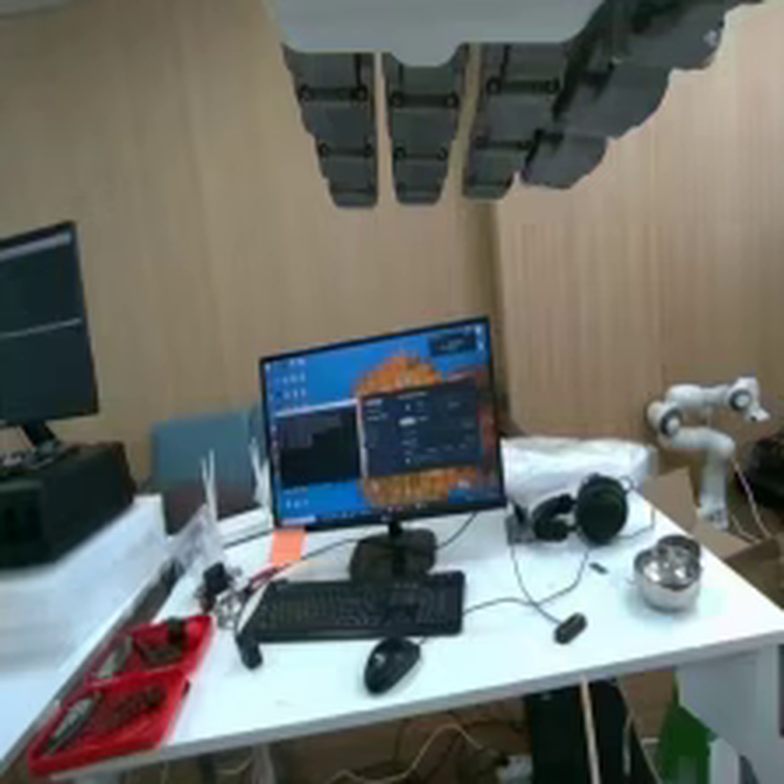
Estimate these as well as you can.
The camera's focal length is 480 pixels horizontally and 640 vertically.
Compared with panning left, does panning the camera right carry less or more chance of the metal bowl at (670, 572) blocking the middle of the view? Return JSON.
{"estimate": "more"}
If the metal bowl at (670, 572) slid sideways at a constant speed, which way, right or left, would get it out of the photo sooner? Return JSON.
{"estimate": "right"}
